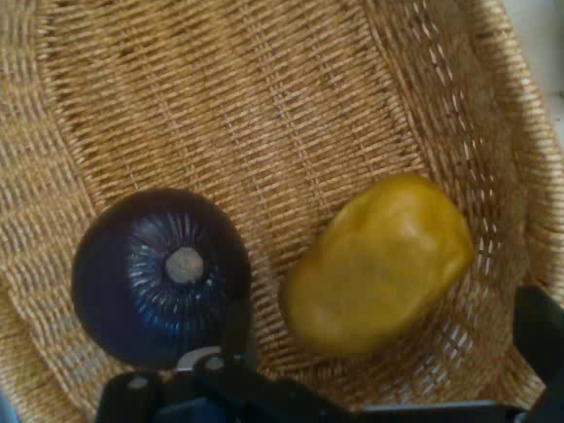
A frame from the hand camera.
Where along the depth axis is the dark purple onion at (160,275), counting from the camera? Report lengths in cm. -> 22.2 centimetres
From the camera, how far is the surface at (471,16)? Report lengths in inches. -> 8.7 inches
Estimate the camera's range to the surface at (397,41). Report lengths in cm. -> 27.0 centimetres
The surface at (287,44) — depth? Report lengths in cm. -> 28.5 centimetres
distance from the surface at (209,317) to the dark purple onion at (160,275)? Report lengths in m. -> 0.024 metres
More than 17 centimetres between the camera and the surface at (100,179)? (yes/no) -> Yes
